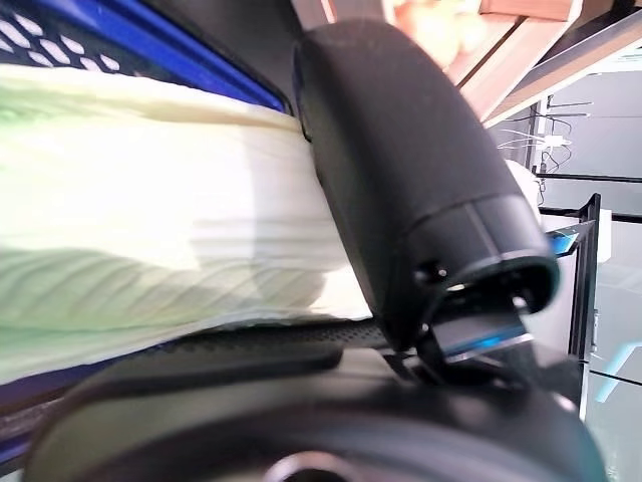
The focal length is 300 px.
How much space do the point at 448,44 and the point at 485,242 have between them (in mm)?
368

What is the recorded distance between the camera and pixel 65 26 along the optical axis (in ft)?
0.662

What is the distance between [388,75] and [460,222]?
0.120 feet

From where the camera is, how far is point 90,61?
237 millimetres

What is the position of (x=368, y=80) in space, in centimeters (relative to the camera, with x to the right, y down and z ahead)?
(1.1, -3.3, 6.5)

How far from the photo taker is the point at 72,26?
0.202 metres

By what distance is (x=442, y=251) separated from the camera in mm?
51

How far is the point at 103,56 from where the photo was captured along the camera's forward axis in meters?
0.232

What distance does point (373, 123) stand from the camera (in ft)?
0.199

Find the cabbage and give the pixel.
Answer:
(149, 242)

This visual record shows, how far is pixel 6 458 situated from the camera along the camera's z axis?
0.187m

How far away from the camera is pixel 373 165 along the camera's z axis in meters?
0.058

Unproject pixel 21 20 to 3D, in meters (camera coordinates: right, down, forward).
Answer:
(-0.192, -0.139, 0.192)
